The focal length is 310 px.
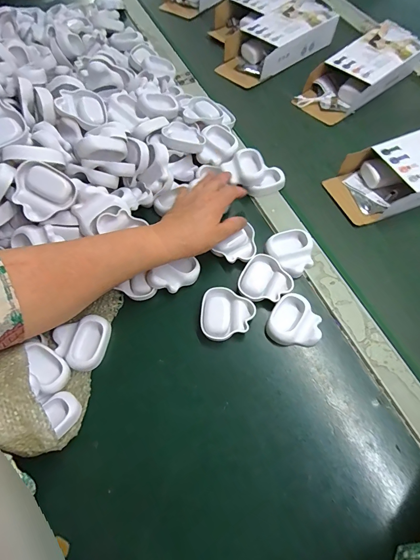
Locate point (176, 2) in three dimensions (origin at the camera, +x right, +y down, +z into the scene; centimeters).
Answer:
(-7.3, -62.1, 71.2)

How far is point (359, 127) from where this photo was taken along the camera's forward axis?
20.60 inches

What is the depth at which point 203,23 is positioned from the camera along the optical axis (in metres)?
0.678

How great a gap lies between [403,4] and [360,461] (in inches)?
46.55

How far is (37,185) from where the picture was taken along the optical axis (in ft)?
1.185

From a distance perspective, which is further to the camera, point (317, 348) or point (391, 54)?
point (391, 54)

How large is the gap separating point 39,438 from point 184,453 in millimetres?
136

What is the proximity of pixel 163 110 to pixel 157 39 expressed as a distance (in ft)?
0.903

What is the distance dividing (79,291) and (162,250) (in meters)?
0.095

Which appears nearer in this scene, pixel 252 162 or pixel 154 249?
pixel 154 249

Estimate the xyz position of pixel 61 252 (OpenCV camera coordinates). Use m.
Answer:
(-0.148, -0.027, 0.320)

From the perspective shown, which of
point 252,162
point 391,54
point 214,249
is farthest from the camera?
point 391,54

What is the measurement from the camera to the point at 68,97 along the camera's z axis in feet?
1.375

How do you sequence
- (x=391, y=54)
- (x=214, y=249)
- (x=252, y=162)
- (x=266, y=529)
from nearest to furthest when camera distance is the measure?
(x=266, y=529)
(x=214, y=249)
(x=252, y=162)
(x=391, y=54)

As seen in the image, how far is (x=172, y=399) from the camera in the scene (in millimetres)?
342

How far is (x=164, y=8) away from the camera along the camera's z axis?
28.12 inches

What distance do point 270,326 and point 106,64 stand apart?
1.512ft

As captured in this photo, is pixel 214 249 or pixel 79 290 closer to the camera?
pixel 79 290

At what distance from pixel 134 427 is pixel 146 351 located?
0.081m

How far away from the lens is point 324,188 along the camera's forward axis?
46.0cm

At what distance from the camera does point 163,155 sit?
419 millimetres

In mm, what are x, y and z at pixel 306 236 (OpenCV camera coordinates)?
(126, -57, 405)

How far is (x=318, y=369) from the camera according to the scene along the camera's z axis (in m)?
0.346
